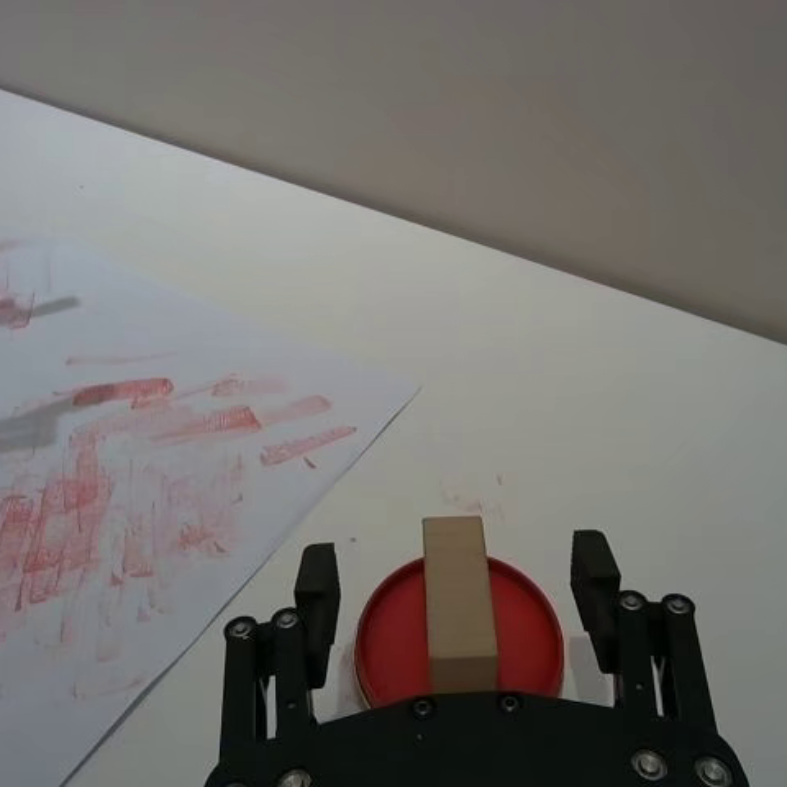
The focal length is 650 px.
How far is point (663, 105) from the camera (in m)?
0.311
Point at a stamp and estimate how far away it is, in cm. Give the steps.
Location: (456, 600)
Endpoints: (427, 606), (492, 601)
Size in the image = sqrt((492 - 427)^2 + (606 - 601)^2) = 65 px
Actual size ≈ 1.6 cm
Depth = focal length * actual size / size in the image = 650 * 1.6 / 65 = 16.0 cm
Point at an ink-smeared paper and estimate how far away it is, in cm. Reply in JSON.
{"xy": [79, 492], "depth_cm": 24.2}
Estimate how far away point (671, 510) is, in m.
0.250
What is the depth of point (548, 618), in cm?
19.9
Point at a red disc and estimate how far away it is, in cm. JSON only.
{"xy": [391, 632], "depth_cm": 19.7}
